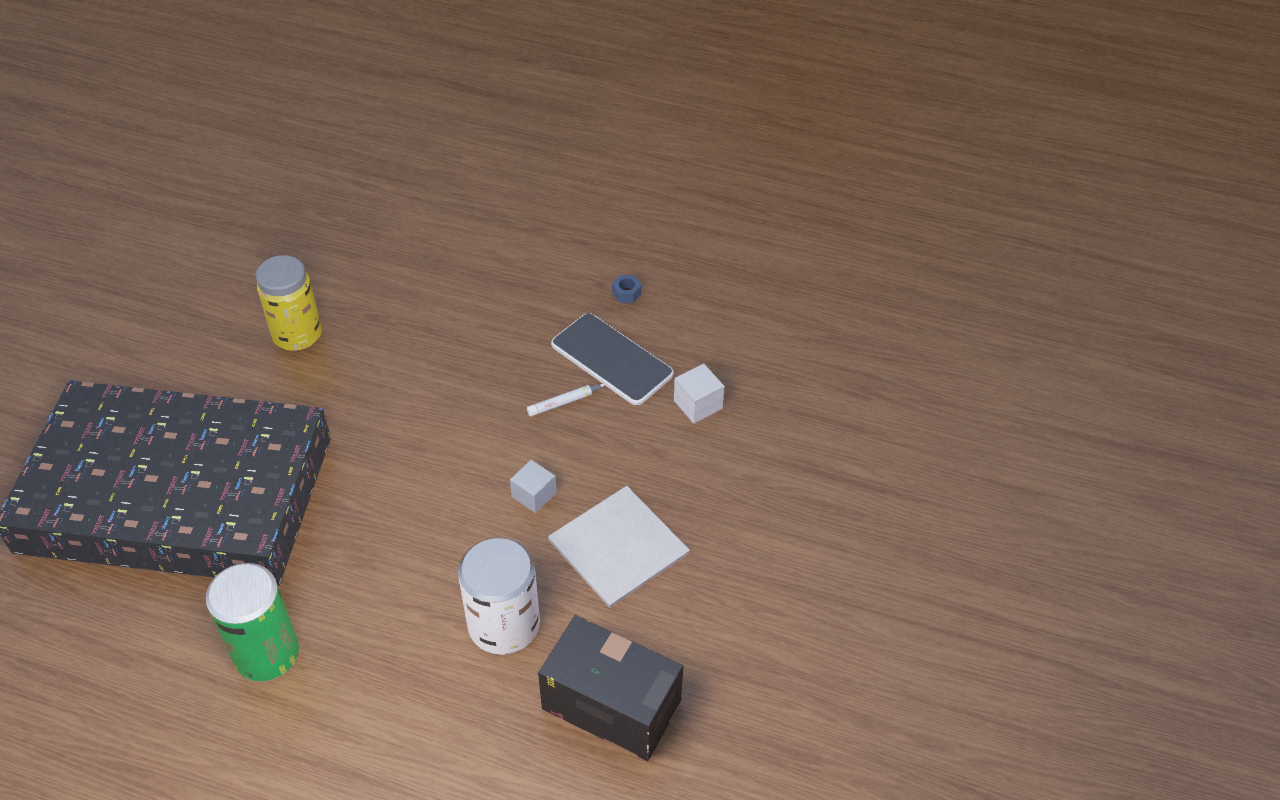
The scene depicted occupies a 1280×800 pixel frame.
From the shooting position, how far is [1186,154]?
187.8 cm

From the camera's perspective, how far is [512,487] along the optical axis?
148.3cm

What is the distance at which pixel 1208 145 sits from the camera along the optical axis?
6.201 feet

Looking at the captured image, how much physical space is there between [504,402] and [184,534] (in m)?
0.39

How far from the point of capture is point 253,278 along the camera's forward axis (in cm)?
171.3

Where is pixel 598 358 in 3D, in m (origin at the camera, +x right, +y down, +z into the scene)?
(-0.049, -0.049, 1.621)

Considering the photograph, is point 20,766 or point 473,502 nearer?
point 20,766

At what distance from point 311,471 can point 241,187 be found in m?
0.52

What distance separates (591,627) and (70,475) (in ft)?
1.94

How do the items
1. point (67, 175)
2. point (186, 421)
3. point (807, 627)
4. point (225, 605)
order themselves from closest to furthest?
point (225, 605), point (807, 627), point (186, 421), point (67, 175)

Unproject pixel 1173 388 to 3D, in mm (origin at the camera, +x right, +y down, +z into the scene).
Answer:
(631, -14, 1608)

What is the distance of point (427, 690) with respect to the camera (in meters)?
1.35

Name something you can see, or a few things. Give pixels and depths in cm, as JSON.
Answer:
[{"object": "nut", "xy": [626, 294], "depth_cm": 167.8}, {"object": "box", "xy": [611, 687], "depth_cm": 127.0}]

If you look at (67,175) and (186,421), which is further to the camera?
(67,175)

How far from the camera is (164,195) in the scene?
1.81 m

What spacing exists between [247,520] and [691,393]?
503mm

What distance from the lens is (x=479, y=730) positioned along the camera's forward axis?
132.5 centimetres

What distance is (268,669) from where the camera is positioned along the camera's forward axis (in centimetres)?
133.7
